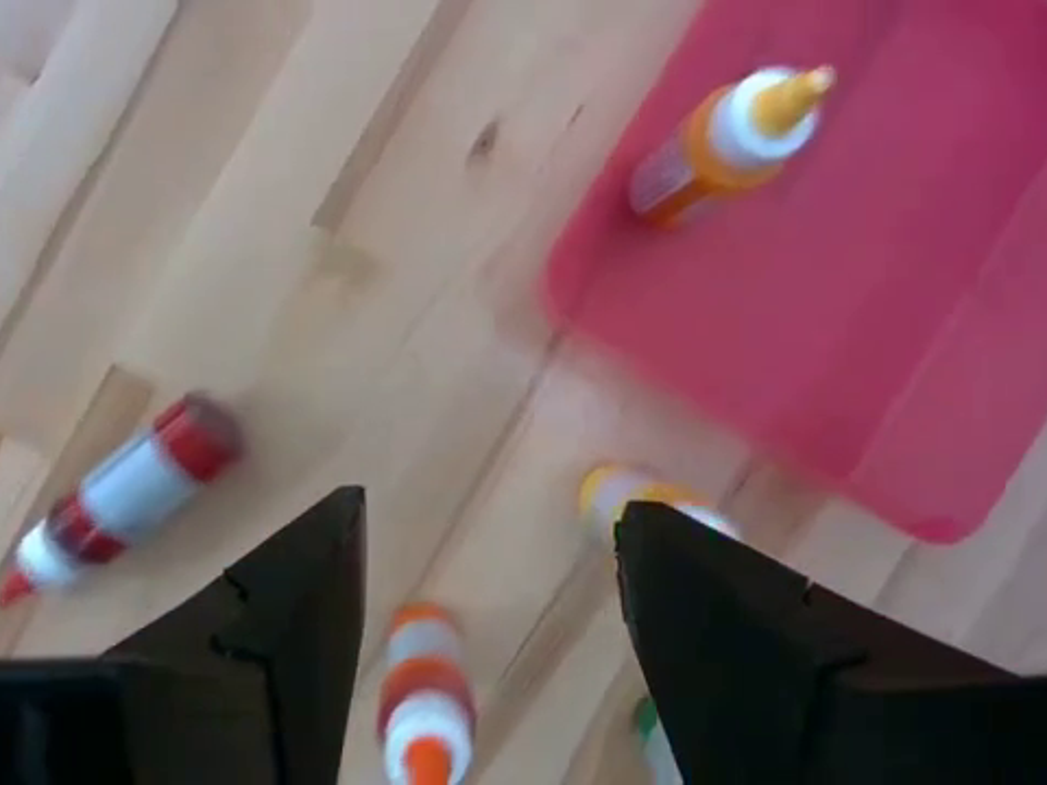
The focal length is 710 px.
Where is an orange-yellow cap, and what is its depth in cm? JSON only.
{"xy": [786, 101], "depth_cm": 20.5}
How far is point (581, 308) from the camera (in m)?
0.311
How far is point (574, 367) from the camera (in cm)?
31.3
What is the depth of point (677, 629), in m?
0.084
